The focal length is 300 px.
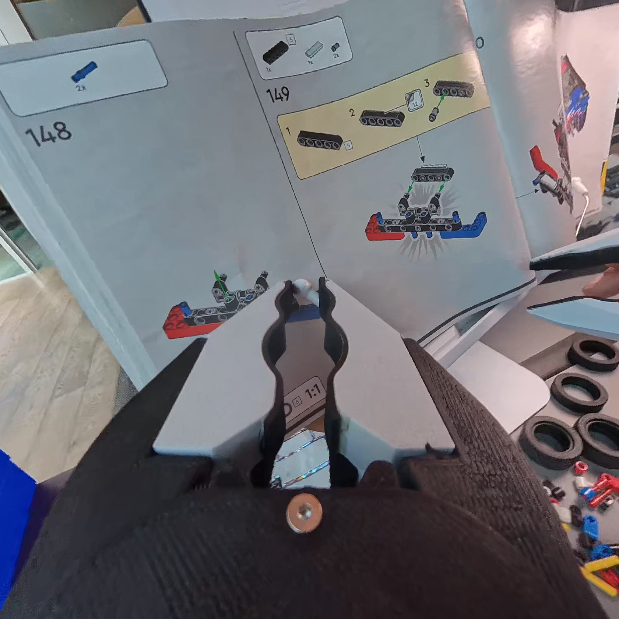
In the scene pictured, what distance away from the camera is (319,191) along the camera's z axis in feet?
0.508

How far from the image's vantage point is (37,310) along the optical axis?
231.6 cm

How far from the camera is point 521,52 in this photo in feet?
0.605

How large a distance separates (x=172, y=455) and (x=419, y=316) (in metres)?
0.160

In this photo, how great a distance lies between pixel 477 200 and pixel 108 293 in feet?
0.672

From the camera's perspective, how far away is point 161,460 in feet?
0.201

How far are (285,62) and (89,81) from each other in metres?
0.087

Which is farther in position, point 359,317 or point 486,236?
point 486,236

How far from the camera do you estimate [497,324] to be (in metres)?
0.414

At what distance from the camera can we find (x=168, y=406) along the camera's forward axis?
0.237 feet

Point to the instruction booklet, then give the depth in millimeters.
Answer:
[182, 186], 126 millimeters

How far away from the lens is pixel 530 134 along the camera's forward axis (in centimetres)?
19.2

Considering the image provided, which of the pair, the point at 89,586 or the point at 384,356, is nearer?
the point at 89,586

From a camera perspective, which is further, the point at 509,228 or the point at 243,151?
the point at 509,228

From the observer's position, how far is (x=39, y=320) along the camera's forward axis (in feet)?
7.137

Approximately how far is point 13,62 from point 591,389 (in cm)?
48.0

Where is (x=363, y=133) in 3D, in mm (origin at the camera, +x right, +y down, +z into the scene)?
(29, -95, 161)

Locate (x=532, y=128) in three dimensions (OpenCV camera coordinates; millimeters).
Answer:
(143, -116, 192)
